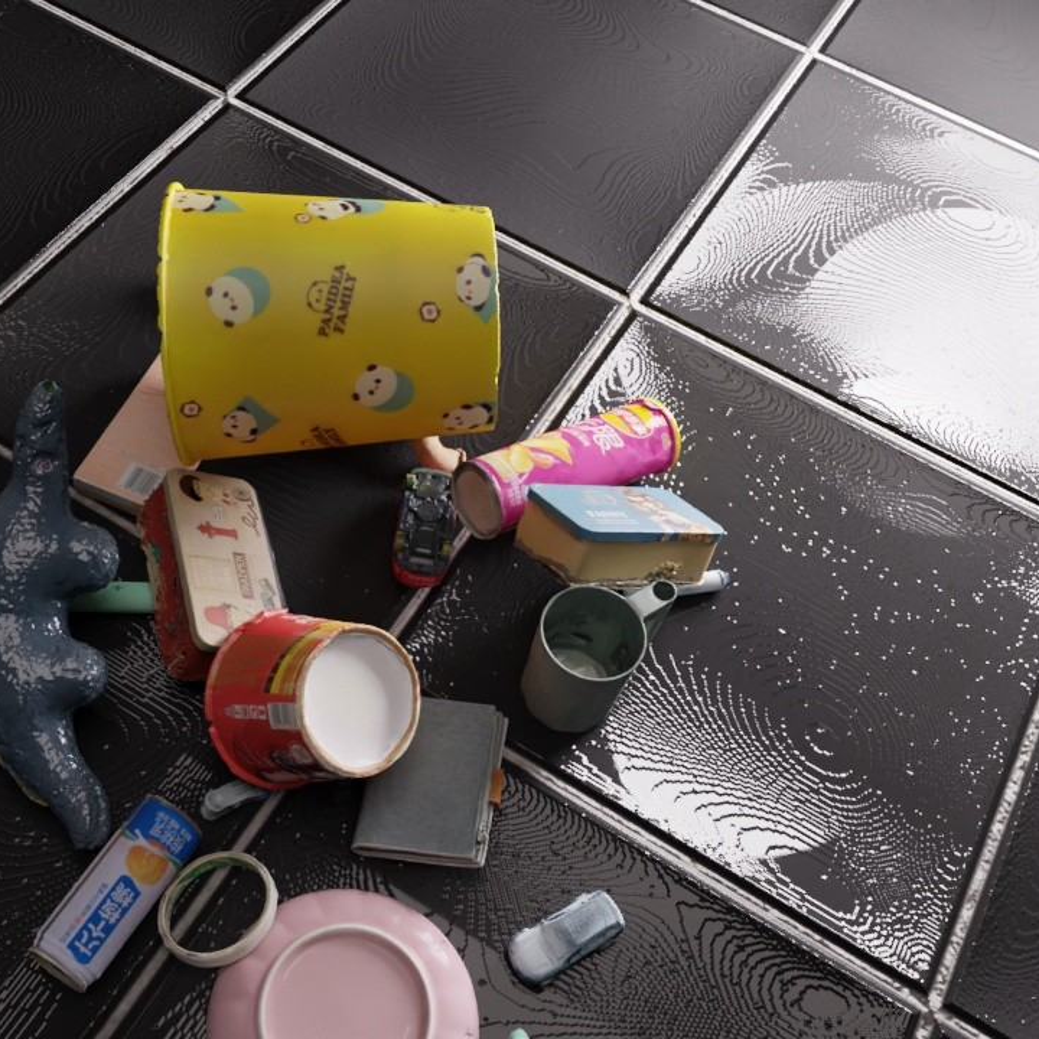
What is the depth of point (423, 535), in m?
1.12
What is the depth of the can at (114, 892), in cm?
94.4
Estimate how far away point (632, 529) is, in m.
1.07
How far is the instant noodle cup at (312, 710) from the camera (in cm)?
97.9
